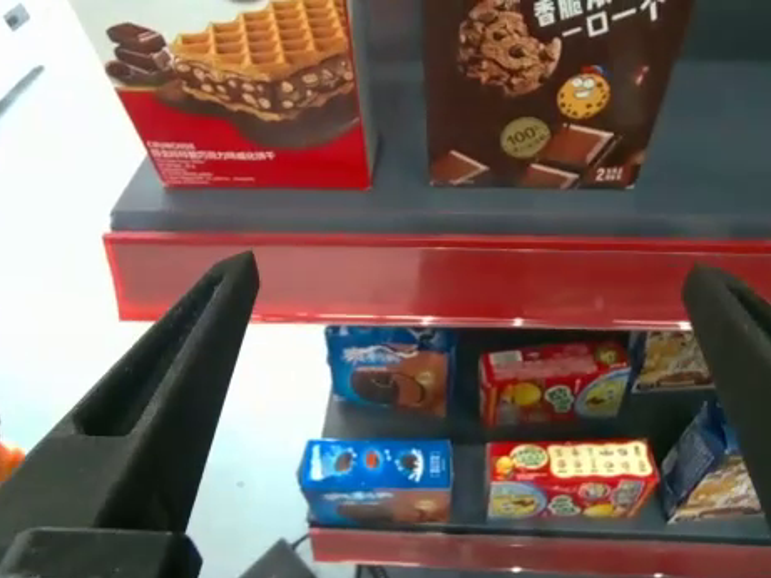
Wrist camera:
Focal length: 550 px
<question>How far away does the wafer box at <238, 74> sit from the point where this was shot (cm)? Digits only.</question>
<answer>20.6</answer>
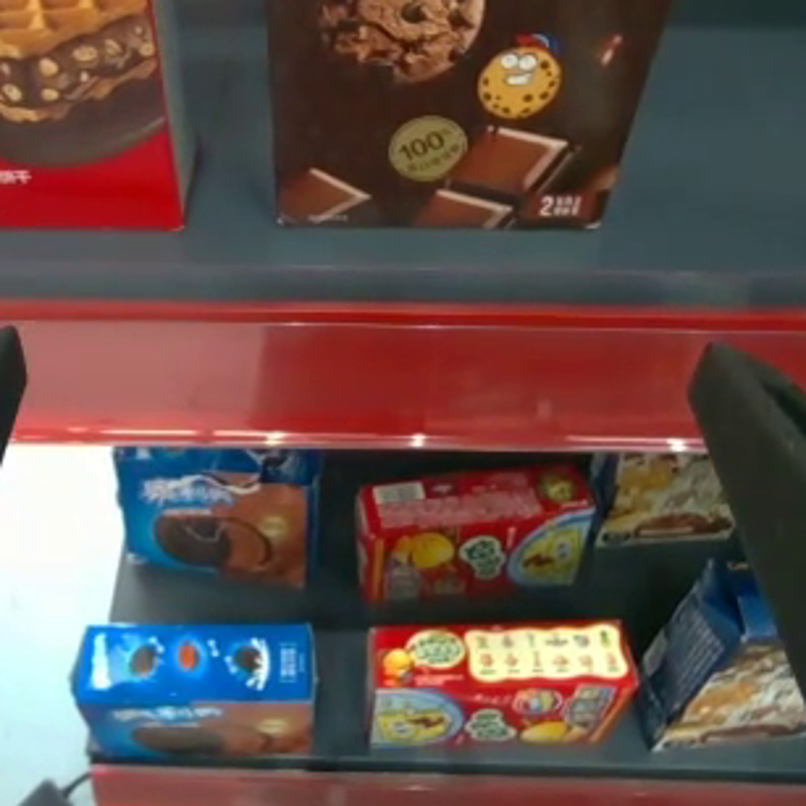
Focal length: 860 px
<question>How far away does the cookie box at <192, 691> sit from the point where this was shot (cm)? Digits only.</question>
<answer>47.5</answer>
